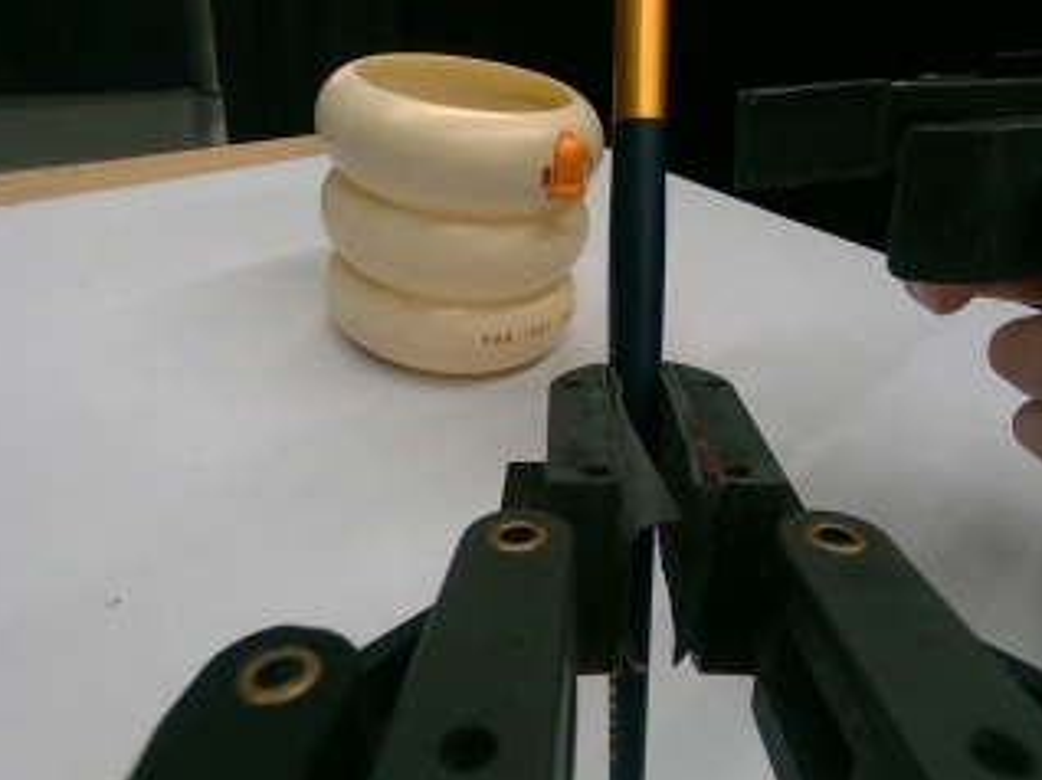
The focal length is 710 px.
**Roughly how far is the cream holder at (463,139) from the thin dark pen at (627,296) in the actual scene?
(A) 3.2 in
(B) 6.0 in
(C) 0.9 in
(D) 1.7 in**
(B) 6.0 in

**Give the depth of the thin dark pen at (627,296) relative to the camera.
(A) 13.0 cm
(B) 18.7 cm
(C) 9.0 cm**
(C) 9.0 cm

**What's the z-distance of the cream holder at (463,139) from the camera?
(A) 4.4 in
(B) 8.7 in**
(B) 8.7 in

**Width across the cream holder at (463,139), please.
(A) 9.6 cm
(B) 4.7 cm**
(A) 9.6 cm

